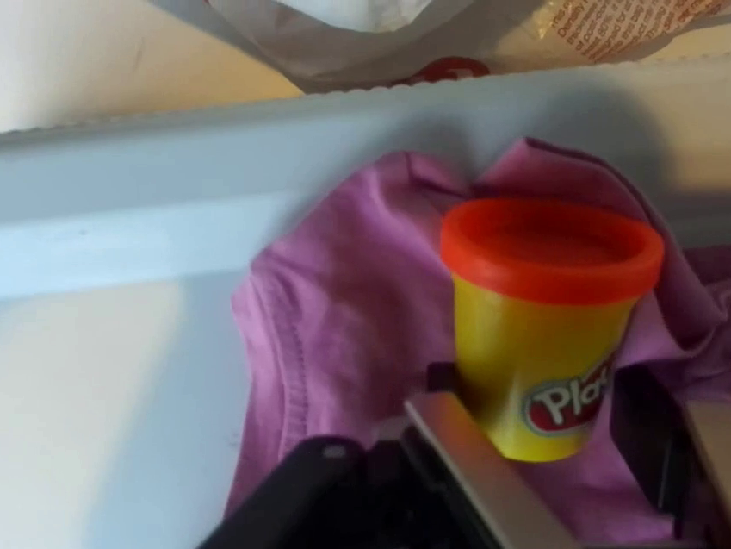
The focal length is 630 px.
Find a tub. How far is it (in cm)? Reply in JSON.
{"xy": [530, 345], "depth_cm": 13.4}
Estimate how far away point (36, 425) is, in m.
0.19
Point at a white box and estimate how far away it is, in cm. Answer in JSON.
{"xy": [86, 206], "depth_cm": 17.2}
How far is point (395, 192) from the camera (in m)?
0.17
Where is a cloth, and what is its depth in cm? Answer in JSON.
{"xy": [362, 284], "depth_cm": 17.5}
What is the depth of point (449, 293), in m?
0.18
